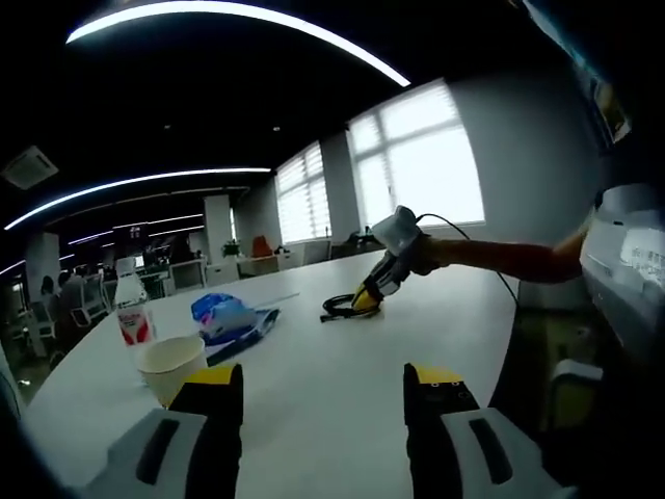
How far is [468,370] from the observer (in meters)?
0.191

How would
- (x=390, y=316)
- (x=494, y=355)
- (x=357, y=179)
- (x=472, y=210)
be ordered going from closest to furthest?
(x=494, y=355) < (x=390, y=316) < (x=472, y=210) < (x=357, y=179)

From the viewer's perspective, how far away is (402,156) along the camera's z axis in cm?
245.8

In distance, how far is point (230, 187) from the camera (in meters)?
5.184

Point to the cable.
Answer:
(335, 307)

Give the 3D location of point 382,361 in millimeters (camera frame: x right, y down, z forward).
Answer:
(70, 124, 256)

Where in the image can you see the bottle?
[132, 310]

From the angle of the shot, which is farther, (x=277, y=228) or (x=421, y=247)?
(x=277, y=228)

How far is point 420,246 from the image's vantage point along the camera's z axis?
34.6 cm

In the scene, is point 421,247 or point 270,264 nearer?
point 421,247

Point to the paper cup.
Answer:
(171, 364)

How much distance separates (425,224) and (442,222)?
222mm

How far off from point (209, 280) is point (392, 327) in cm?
324.7

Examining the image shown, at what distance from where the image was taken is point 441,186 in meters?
2.140

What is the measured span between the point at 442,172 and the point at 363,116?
5.273 ft

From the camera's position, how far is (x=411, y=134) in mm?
2255

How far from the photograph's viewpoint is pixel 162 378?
0.377ft

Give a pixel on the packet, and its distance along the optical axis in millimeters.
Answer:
(223, 317), 348 millimeters

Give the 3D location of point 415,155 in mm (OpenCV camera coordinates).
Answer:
(1068, -1340, 2312)

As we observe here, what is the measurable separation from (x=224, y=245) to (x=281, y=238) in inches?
63.61

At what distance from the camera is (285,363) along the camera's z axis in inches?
11.12
